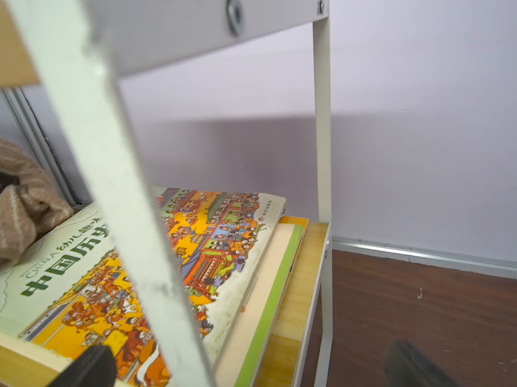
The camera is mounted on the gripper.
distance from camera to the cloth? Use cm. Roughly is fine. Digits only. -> 26
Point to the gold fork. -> not in frame
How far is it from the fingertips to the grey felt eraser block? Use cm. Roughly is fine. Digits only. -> grey felt eraser block not visible
